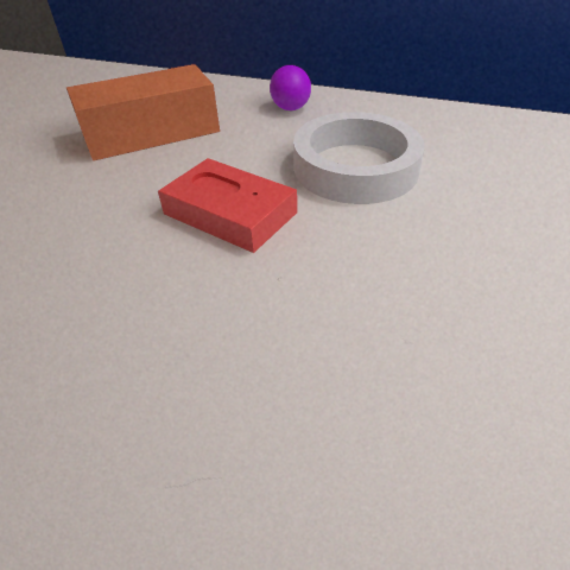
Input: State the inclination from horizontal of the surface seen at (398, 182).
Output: About 90 degrees
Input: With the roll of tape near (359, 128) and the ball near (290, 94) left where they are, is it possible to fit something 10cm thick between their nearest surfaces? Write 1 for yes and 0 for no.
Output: 0
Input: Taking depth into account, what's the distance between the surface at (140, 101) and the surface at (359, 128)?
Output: About 18cm
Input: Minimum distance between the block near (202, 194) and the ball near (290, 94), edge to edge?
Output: About 12cm
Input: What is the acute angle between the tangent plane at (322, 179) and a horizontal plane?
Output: About 90 degrees
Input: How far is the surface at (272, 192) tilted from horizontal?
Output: About 0 degrees
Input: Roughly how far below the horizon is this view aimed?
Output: About 45 degrees
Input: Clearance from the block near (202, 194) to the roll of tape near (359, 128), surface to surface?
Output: About 3cm
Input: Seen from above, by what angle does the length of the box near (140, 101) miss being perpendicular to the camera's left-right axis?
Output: About 66 degrees
